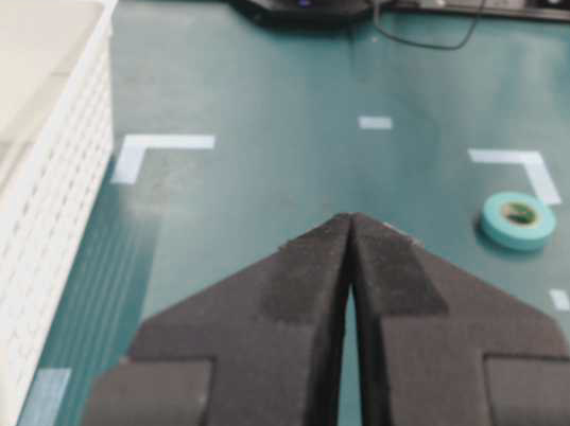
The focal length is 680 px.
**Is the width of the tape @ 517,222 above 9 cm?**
no

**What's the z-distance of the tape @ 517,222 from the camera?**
Looks like 494 mm.

